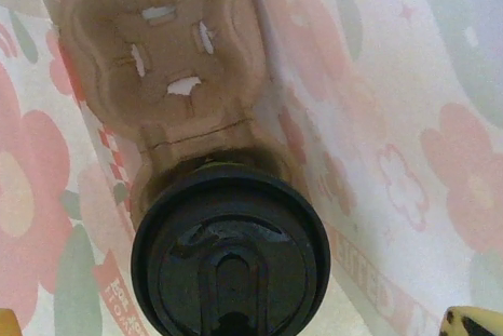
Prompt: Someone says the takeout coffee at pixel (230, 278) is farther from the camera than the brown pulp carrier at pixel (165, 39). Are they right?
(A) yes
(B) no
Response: B

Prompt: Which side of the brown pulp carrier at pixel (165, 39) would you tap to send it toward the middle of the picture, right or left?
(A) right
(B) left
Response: B

